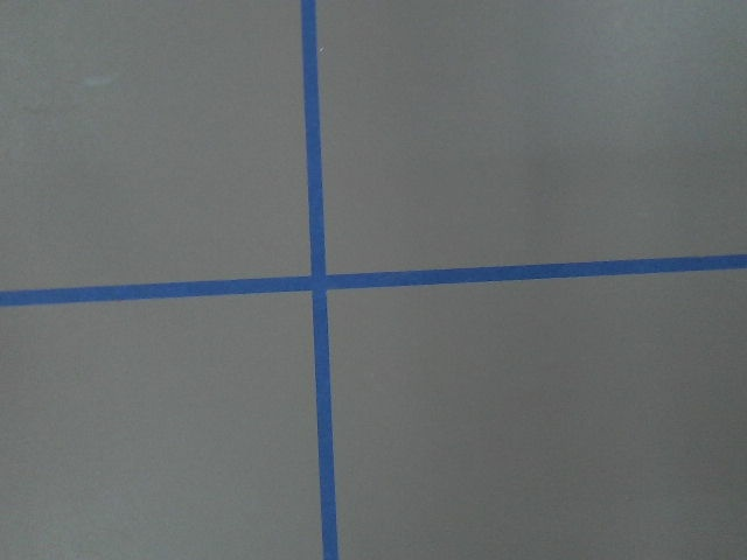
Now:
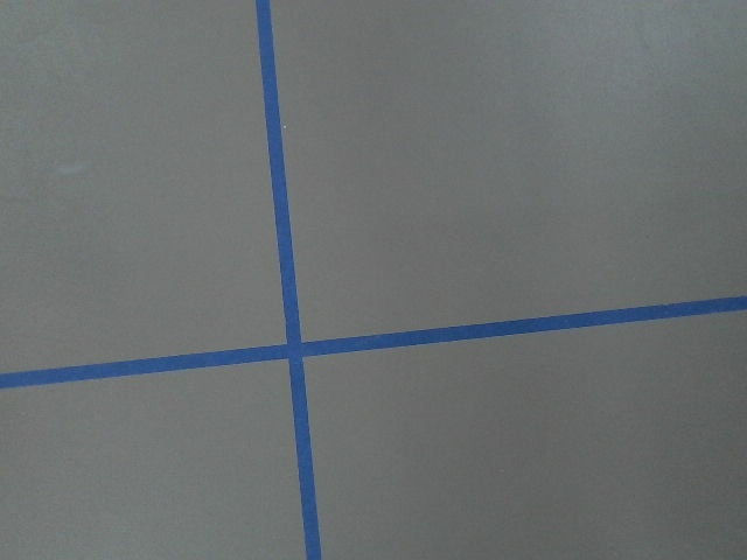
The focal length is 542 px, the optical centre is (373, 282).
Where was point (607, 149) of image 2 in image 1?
[654, 95]
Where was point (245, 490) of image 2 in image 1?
[261, 421]
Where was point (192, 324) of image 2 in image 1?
[215, 250]
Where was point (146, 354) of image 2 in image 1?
[167, 277]
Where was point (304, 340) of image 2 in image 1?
[329, 272]
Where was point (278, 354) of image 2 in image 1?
[302, 285]
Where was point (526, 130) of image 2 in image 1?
[572, 69]
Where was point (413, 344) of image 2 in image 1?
[441, 284]
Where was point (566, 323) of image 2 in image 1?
[599, 272]
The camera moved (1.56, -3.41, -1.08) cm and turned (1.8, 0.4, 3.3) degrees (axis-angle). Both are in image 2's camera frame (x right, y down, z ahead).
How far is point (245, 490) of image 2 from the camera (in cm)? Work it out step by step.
In image 1: (261, 421)
Lens distortion: small
With the camera's turn undone = (261, 421) rotated by (-1.8, -0.4, -3.3) degrees = (265, 446)
Disparity in y = 446 - 490 = -44 px
Pixels from centre = 446 - 282 = 164 px
Depth = (focal length * move down - pixels from centre * move ahead) / disparity = (542 * (-3.41) - 164 * (-1.08)) / (-44) = (-1848.22 - (-177.12)) / (-44) = -1671.1 / (-44) = 38.0 cm
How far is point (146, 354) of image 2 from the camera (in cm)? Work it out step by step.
In image 1: (167, 277)
Lens distortion: small
With the camera's turn undone = (167, 277) rotated by (-1.8, -0.4, -3.3) degrees = (163, 306)
Disparity in y = 306 - 354 = -48 px
Pixels from centre = 306 - 282 = 24 px
Depth = (focal length * move down - pixels from centre * move ahead) / disparity = (542 * (-3.41) - 24 * (-1.08)) / (-48) = (-1848.22 - (-25.92)) / (-48) = -1822.3 / (-48) = 38.0 cm
